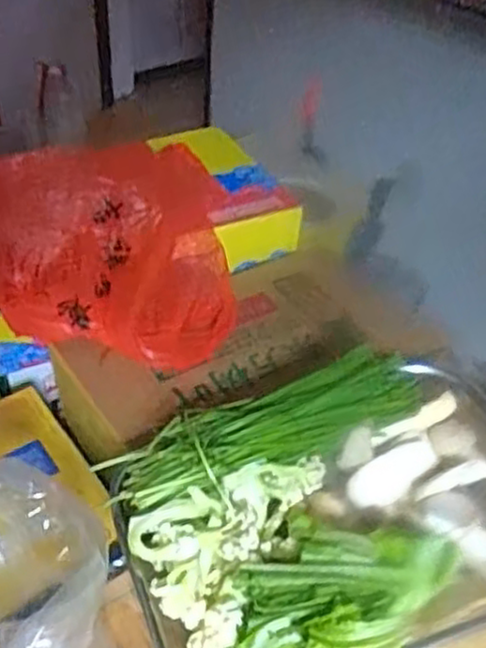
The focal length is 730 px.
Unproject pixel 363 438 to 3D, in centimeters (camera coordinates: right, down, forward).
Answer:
(9.6, 9.1, 57.8)

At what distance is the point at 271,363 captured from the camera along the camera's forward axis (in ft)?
2.19

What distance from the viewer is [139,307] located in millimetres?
635

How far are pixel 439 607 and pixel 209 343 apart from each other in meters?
0.29

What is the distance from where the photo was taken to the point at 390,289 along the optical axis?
193.8cm

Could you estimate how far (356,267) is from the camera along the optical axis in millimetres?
1959

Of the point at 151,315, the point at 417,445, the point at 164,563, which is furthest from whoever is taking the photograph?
the point at 151,315

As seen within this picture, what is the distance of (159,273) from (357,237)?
1.32 metres

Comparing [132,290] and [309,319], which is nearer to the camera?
[132,290]

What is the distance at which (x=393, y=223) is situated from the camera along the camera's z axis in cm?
187.1

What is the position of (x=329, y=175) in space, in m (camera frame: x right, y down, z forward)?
(0.230, -0.391, 2.005)

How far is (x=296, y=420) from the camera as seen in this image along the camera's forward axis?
0.52m

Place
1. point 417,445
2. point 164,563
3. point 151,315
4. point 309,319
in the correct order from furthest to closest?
point 309,319 → point 151,315 → point 417,445 → point 164,563

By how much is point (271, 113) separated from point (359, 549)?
1734 mm

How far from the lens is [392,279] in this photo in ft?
6.33

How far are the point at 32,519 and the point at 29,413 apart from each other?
19.3cm

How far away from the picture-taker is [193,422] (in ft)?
1.76

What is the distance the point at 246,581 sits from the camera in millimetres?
450

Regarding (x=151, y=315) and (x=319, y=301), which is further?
(x=319, y=301)

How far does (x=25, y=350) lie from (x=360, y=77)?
1.35m

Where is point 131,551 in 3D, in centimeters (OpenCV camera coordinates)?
(-7.4, 15.1, 47.3)

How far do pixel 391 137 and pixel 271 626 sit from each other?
1586 mm
